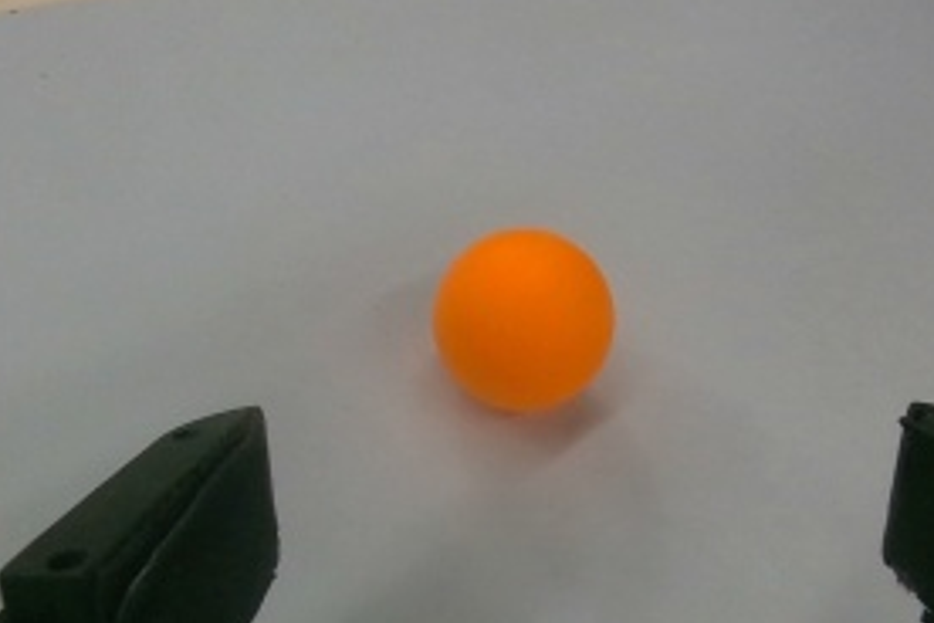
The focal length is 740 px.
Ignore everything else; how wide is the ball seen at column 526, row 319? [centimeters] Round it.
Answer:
4 cm.
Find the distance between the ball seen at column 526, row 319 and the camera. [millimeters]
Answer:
148 mm.
